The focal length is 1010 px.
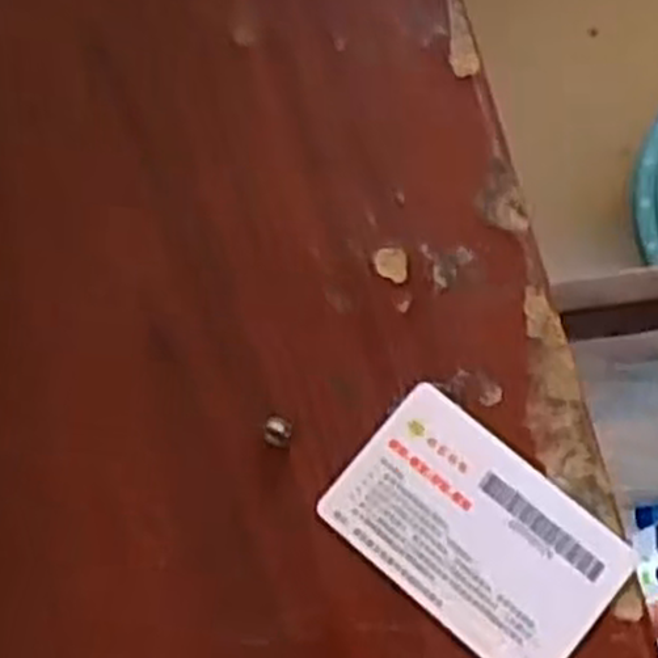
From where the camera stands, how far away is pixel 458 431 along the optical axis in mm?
318

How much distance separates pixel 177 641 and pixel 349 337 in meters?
0.11

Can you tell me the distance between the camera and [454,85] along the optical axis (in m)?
0.34

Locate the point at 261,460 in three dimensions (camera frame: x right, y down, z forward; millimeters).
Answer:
(-21, 42, 319)

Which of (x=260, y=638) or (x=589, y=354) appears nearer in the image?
(x=260, y=638)

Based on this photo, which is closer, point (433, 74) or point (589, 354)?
point (433, 74)

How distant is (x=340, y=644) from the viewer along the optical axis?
306 mm

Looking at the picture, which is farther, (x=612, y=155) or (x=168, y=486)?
(x=612, y=155)

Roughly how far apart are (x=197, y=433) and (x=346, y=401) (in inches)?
1.92

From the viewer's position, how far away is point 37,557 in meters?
0.31

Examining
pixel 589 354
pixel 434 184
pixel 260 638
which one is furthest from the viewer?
pixel 589 354

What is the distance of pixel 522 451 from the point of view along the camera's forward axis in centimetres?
31.6

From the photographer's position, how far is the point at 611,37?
1557 millimetres

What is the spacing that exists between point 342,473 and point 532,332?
0.08 m

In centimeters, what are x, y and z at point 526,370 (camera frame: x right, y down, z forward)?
(6.3, 1.3, 32.2)

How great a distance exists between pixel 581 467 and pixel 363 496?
0.07 metres

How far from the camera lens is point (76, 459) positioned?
0.32 meters

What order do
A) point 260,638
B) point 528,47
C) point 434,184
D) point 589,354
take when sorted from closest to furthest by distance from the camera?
point 260,638, point 434,184, point 589,354, point 528,47

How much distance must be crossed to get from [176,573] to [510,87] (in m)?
1.43

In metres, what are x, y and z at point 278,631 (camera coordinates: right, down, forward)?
(-0.015, 0.091, 0.307)

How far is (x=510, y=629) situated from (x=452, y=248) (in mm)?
121

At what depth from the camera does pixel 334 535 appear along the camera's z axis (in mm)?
314

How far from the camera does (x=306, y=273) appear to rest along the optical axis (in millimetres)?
332
